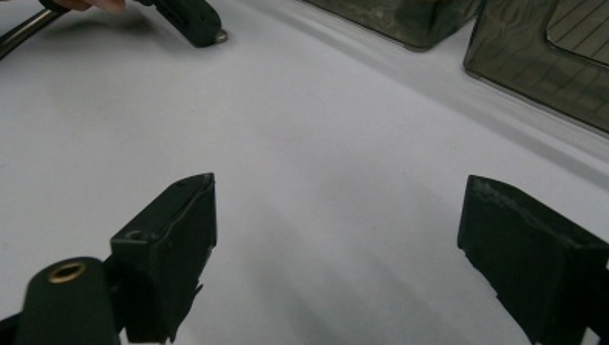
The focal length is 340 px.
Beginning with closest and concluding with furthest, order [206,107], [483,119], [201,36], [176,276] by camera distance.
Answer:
[176,276]
[483,119]
[206,107]
[201,36]

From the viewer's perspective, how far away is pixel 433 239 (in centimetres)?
13.5

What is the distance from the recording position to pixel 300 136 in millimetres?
177

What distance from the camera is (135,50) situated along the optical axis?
0.819 ft

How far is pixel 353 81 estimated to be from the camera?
20.1 centimetres

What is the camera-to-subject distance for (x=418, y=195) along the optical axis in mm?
148

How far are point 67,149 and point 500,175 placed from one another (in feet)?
0.745

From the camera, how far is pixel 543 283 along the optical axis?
67 mm

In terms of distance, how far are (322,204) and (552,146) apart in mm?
113

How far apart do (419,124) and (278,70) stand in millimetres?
96

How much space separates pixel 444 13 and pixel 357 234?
0.150 meters

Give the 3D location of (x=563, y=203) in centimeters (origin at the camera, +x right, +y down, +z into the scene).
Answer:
(10.8, 1.3, 14.0)

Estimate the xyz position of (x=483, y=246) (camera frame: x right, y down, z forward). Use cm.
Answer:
(4.6, 1.9, 8.6)

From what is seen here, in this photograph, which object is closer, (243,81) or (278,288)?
(278,288)

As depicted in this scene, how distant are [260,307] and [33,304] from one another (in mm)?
81

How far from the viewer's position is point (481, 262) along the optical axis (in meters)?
0.087

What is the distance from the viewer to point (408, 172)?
0.514 feet

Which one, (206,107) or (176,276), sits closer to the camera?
(176,276)

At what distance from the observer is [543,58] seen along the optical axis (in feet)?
0.521

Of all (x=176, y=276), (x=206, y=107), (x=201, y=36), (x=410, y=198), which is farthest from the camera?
(x=201, y=36)

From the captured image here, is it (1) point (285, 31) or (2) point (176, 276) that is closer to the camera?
(2) point (176, 276)

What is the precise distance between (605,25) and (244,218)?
0.251 metres

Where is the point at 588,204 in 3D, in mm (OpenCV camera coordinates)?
(117, 13, 138)
